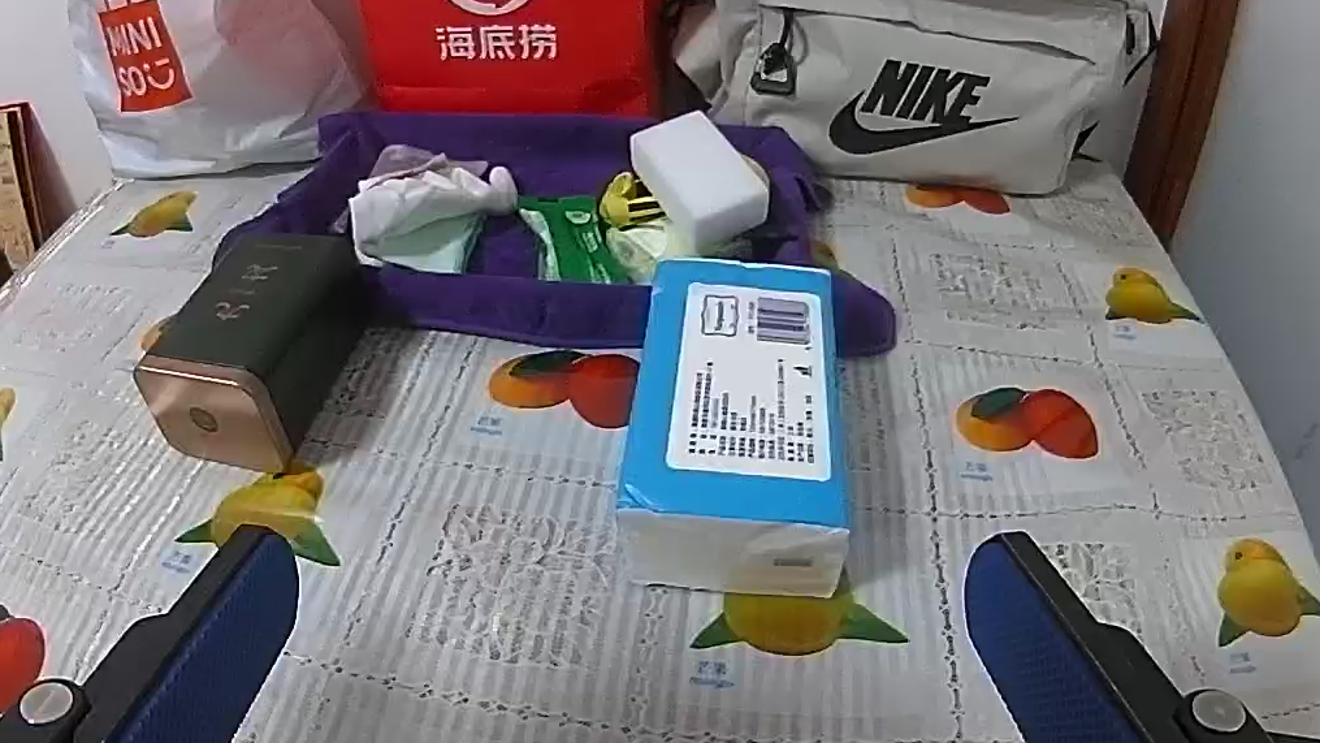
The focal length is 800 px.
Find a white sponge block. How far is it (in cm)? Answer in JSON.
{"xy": [706, 188], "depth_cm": 44.8}
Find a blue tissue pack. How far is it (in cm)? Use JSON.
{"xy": [735, 475], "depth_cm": 29.9}
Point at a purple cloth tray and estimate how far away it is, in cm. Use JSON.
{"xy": [554, 151], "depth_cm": 59.8}
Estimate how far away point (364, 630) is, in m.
0.30
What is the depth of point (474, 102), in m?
0.61
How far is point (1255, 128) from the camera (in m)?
0.53
